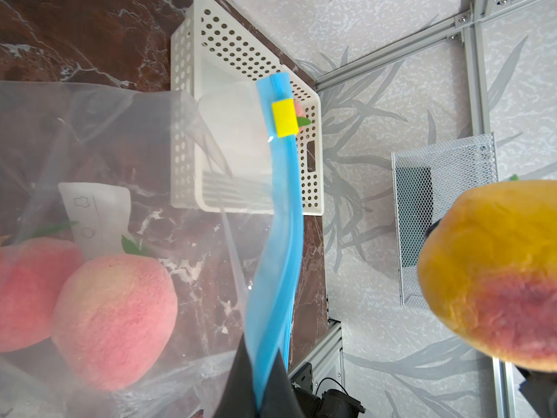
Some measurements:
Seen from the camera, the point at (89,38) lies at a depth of 24.7 centimetres.
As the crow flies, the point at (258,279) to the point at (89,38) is 33.1 centimetres.
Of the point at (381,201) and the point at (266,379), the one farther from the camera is the point at (381,201).
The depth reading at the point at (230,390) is 6.5 centimetres.
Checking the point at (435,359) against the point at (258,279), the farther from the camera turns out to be the point at (435,359).
